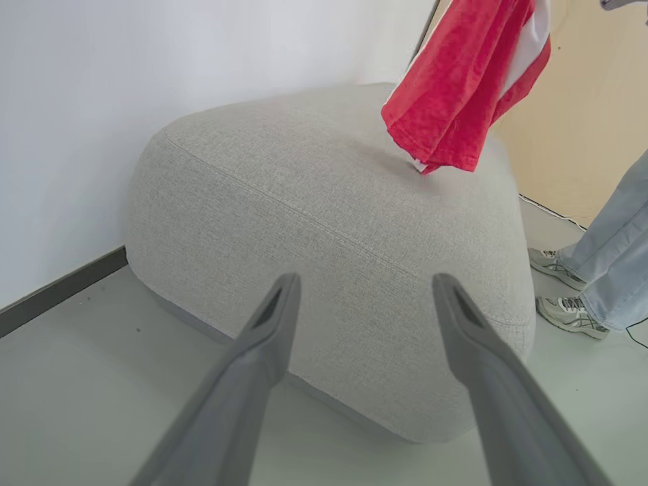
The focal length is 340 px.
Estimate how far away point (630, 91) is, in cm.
148.9
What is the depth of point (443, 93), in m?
0.37
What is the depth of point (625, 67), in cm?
145.5
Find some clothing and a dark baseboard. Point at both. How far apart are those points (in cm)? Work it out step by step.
Clothing: pixel (478, 63), depth ≈ 35.7 cm
Dark baseboard: pixel (2, 322), depth ≈ 43.4 cm
Difference across the image ≈ 69.5 cm
Depth difference = 43.4 - 35.7 = 7.7 cm
Total distance = √(difference across the image² + depth difference²) = √(69.5² + 7.7²) = 69.9 cm
